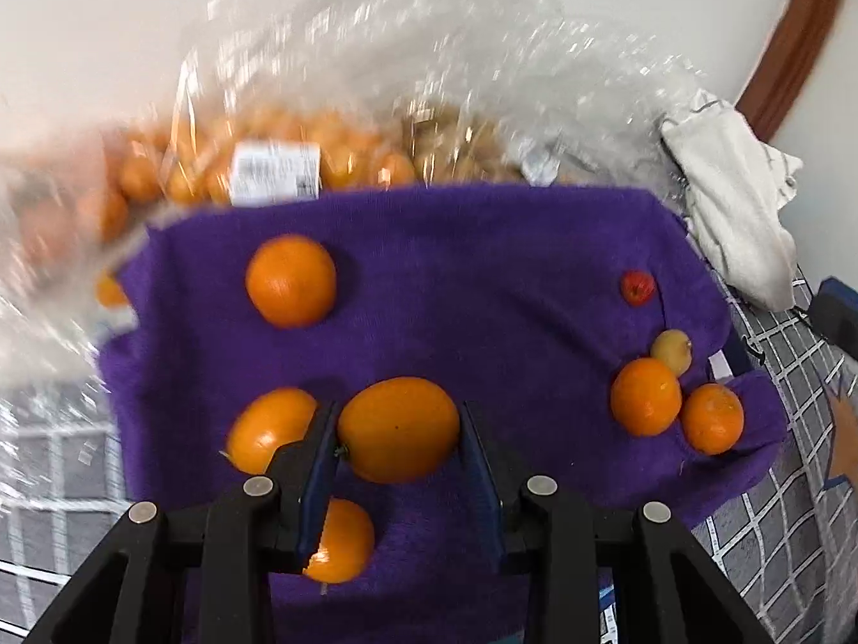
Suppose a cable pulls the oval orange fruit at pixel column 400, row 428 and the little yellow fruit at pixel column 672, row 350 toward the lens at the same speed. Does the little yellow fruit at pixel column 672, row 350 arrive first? no
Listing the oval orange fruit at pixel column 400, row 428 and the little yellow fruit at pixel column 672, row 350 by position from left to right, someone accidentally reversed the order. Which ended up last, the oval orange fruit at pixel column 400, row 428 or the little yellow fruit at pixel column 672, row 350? the oval orange fruit
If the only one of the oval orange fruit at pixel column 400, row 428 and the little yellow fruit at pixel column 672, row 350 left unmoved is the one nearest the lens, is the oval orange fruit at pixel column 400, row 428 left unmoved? yes
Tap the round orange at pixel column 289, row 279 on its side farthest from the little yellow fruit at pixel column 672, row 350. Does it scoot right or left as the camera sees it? right
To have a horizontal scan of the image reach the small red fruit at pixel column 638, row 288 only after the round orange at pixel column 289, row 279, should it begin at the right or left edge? left
